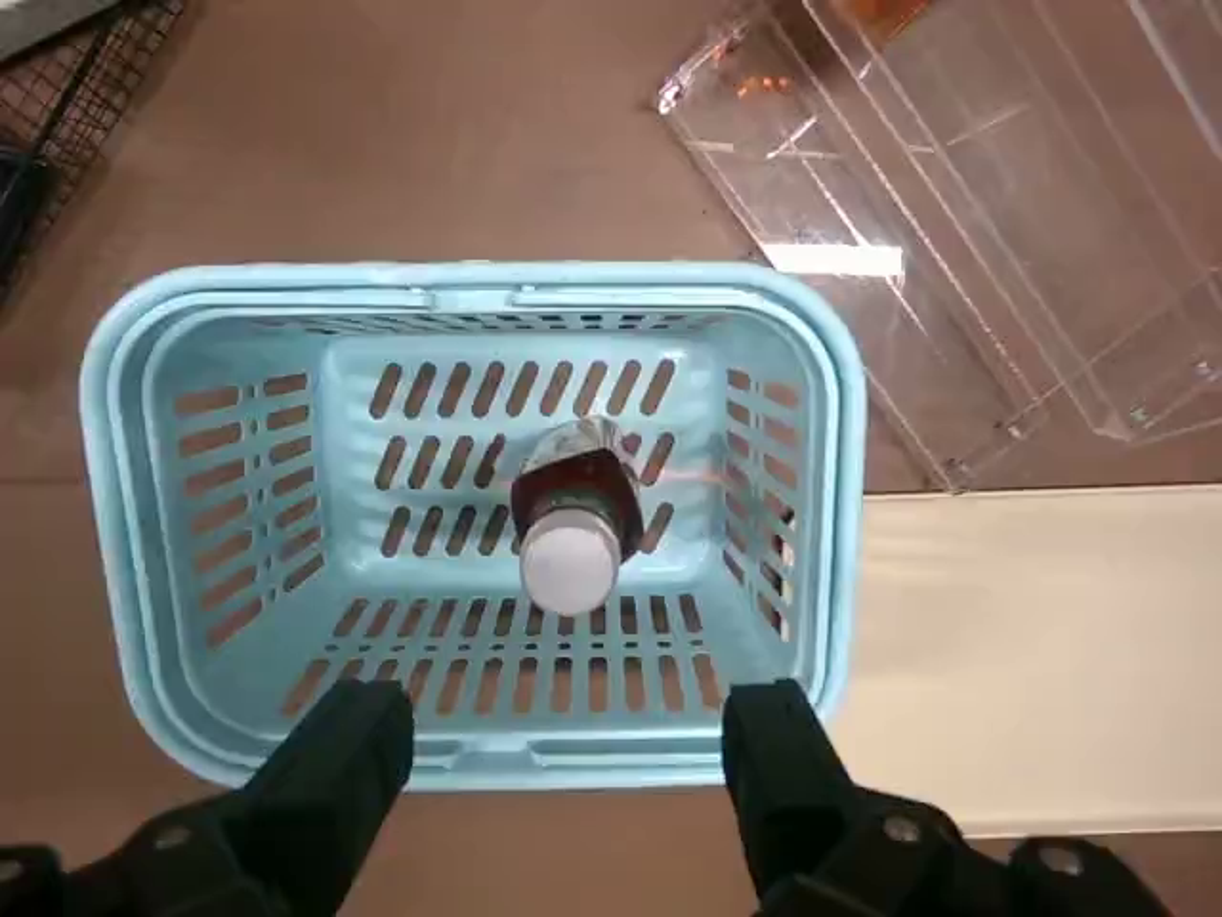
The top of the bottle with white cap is 8.0 inches above the table.
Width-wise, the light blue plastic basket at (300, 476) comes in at 12.6 inches.
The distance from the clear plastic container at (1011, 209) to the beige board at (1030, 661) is 12.3 inches.
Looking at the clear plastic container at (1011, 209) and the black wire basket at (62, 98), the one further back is the clear plastic container.
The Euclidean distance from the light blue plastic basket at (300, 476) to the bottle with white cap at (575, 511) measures 9.0 inches.
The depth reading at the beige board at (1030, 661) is 20.6 inches.
